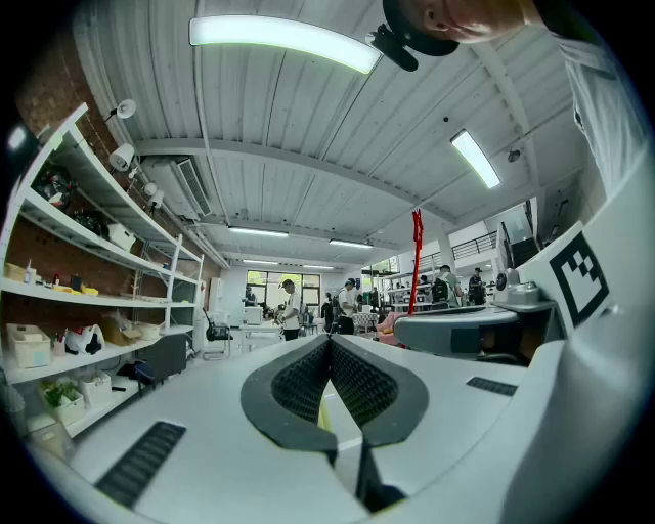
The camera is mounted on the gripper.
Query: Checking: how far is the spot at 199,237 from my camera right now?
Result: 322.5 cm from the camera.
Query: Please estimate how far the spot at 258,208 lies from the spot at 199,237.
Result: About 186.9 cm apart.
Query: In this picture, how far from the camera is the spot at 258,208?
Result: About 305.2 cm.
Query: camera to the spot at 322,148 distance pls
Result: Its depth is about 179.5 cm.
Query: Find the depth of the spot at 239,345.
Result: Somewhere near 357.3 cm.
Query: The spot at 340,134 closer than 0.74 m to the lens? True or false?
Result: False
